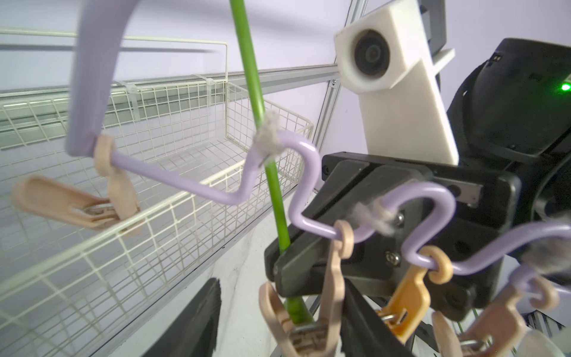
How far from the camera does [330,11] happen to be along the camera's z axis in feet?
1.499

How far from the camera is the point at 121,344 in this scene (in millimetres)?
351

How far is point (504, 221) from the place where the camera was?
0.087m

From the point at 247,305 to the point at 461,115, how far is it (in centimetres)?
46.4

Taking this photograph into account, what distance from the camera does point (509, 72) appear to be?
0.121 m

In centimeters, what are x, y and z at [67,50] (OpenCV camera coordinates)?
(-18.3, -10.0, 17.1)

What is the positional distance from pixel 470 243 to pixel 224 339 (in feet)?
1.429

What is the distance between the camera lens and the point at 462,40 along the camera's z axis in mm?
433

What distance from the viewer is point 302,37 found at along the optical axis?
0.416 meters

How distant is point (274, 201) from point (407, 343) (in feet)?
1.749

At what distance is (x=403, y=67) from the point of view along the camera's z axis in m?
0.087

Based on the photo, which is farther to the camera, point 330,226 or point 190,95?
point 190,95

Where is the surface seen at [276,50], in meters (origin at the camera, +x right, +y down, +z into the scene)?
(-0.008, -0.221, 0.376)

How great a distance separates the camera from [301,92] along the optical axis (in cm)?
51.5

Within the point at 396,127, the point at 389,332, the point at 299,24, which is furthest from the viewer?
the point at 299,24

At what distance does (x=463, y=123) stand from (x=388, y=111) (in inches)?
2.90

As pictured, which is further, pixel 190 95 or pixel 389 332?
pixel 190 95
